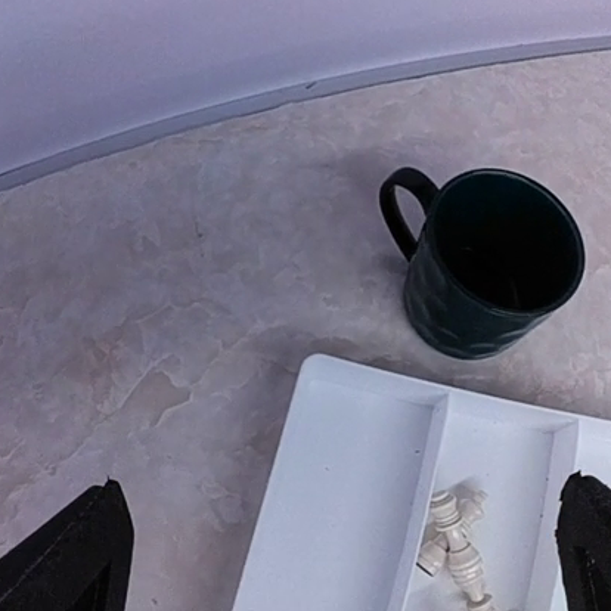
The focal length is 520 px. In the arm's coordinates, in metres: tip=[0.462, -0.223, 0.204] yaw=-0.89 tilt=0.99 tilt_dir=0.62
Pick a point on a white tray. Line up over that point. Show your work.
White tray: pixel (374, 439)
Spot straight below the gripper: (309, 529)
Gap right in the picture ≈ 0.037 m
Gap up in the picture ≈ 0.051 m
Picture right, in the arm's axes = (cos(yaw), sin(yaw)) = (cos(-0.89), sin(-0.89)) = (0.629, -0.777)
Picture up, in the arm's axes = (-sin(yaw), cos(yaw)) = (0.777, 0.629)
Move = gap right * picture right + gap up * picture up = 0.037 * (0.629, -0.777) + 0.051 * (0.777, 0.629) = (0.063, 0.003) m
Goal = tip + move = (0.462, -0.223) + (0.063, 0.003) = (0.525, -0.220) m
Length of the move = sqrt(0.063^2 + 0.003^2) = 0.063 m
Lined up to begin with (within 0.02 m)? 0.063 >= 0.02, so no
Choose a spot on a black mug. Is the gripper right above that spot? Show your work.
Black mug: pixel (496, 257)
Spot straight below the gripper: (309, 529)
Gap right in the picture ≈ 0.118 m
Gap up in the picture ≈ 0.160 m
Picture right, in the arm's axes = (cos(yaw), sin(yaw)) = (cos(-0.89), sin(-0.89)) = (0.629, -0.777)
Picture up, in the arm's axes = (-sin(yaw), cos(yaw)) = (0.777, 0.629)
Move = gap right * picture right + gap up * picture up = 0.118 * (0.629, -0.777) + 0.160 * (0.777, 0.629) = (0.199, 0.009) m
Goal = tip + move = (0.462, -0.223) + (0.199, 0.009) = (0.661, -0.214) m
Length of the move = sqrt(0.199^2 + 0.009^2) = 0.199 m
Lined up (within 0.02 m)? 0.199 >= 0.02, so no
